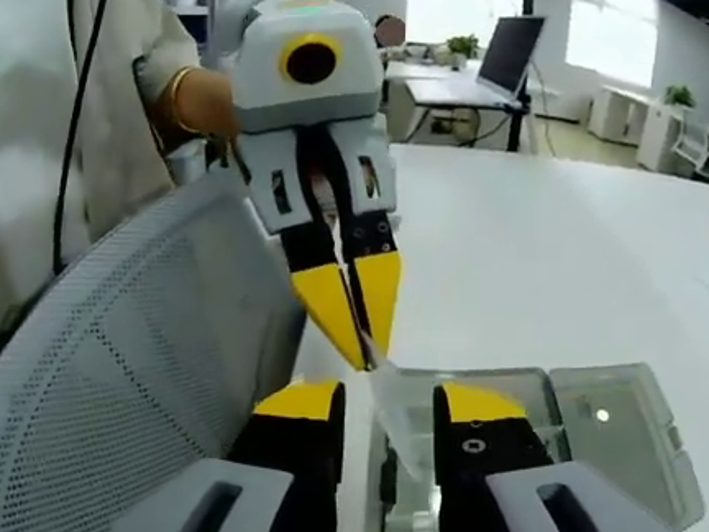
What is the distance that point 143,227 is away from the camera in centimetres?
21.5

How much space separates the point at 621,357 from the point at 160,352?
40.2 centimetres

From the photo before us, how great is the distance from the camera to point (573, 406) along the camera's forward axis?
0.208m

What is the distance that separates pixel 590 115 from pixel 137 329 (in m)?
5.183

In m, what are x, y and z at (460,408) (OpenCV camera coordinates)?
(0.029, 0.041, 0.090)

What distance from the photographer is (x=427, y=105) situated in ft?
2.374

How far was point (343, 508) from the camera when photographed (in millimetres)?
193

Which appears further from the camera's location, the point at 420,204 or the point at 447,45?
the point at 447,45

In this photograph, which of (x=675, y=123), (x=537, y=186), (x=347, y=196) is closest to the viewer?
(x=347, y=196)

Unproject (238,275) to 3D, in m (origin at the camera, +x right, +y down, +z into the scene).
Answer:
(-0.101, 0.009, 0.291)

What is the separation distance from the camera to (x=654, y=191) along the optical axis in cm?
57.6

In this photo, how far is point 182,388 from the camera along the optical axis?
0.709 feet

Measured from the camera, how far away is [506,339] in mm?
305

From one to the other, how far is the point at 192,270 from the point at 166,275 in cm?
2.5

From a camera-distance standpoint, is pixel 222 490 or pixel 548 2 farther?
pixel 548 2

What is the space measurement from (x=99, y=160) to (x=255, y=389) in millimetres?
217

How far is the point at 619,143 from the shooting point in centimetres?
326.4

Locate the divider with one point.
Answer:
(386, 396)
